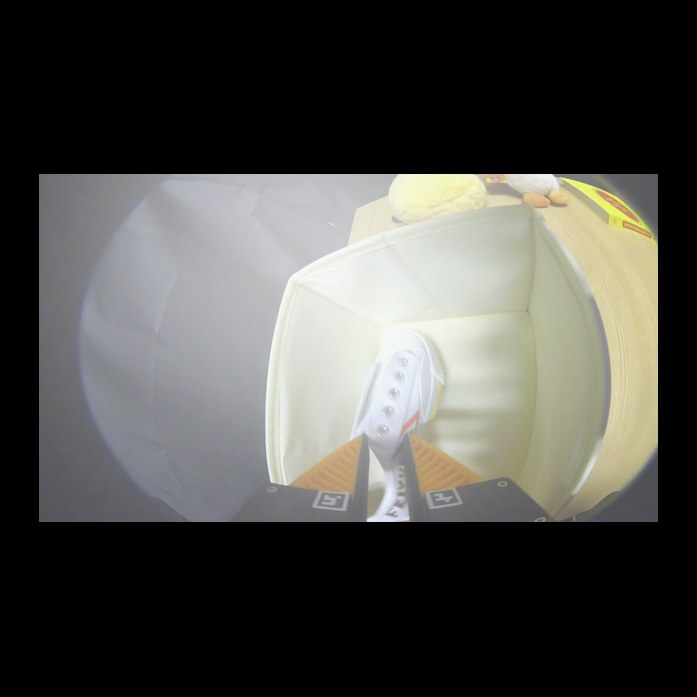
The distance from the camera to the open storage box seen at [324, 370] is 20 cm.
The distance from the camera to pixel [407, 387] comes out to 15 cm.
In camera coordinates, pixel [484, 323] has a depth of 19 cm.
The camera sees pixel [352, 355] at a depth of 23 cm.
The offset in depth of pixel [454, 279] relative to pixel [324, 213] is -46 cm.
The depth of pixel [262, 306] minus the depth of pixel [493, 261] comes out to 53 cm.
